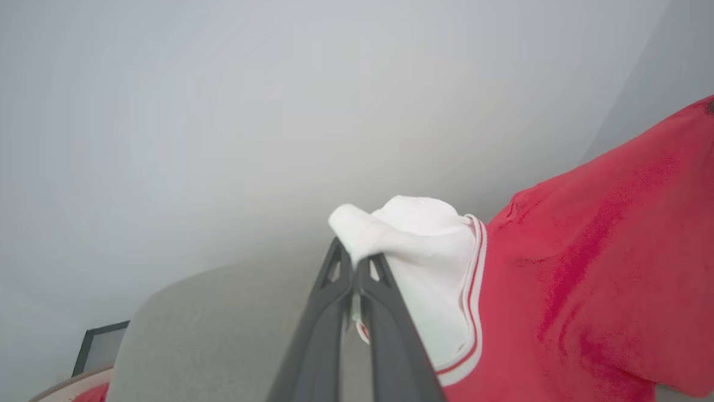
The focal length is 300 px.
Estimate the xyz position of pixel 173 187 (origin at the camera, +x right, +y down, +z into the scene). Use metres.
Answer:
(-0.311, -0.022, 0.504)

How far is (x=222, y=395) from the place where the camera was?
13.73 inches

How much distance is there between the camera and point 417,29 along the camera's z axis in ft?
1.309

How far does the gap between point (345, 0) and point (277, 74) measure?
0.426ft

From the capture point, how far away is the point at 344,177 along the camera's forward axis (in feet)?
1.857

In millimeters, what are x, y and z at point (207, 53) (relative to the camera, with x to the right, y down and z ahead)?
(-187, -185, 365)

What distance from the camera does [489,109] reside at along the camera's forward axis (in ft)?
1.714

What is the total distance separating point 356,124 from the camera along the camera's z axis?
489 mm

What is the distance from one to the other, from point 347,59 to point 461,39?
0.171 meters

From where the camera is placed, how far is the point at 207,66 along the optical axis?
0.377 m

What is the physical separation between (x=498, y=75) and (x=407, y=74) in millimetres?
161

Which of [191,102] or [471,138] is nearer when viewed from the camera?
[191,102]

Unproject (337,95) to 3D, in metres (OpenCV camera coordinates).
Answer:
(-0.029, -0.159, 0.447)

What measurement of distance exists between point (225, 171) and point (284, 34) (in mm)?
246

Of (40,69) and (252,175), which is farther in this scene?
(252,175)

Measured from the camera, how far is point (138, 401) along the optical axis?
0.359 meters

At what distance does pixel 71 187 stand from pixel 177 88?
0.861ft

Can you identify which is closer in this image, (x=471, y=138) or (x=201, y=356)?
(x=201, y=356)

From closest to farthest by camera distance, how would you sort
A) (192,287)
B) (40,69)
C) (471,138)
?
(40,69), (192,287), (471,138)

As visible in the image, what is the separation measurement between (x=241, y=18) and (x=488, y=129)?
0.446 meters

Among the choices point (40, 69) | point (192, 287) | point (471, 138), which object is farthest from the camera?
point (471, 138)

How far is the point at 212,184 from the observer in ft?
1.696

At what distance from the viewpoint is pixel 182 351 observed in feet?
1.282
